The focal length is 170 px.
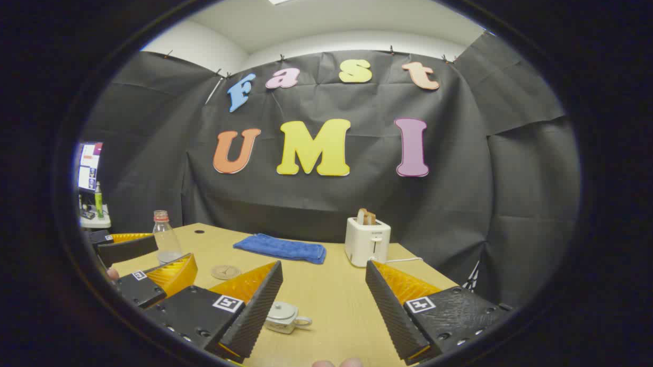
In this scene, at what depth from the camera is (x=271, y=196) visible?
2.586 feet

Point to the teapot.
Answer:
(283,316)

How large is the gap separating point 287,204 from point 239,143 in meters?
0.513

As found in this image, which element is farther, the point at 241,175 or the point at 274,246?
the point at 241,175

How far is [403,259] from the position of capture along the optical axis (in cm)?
53.9

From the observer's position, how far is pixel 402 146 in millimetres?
669

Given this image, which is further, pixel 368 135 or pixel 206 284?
pixel 368 135

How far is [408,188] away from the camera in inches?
26.61

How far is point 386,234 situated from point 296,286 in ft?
1.059

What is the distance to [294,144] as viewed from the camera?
31.73 inches

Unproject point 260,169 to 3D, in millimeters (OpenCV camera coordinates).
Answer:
(-341, -83, 821)

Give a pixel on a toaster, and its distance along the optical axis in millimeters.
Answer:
(368, 241), 487 millimeters

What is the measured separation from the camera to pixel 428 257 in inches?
24.83

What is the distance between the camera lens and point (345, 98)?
2.616 feet

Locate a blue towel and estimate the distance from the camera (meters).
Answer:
(281, 247), 0.599 meters

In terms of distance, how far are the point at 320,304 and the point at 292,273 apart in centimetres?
17.6

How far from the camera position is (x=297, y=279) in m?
0.399

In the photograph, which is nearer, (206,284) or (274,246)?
(206,284)

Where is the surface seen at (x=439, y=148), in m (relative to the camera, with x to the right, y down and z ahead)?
(0.515, -0.188, 0.630)

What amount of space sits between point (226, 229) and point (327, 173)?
2.175ft
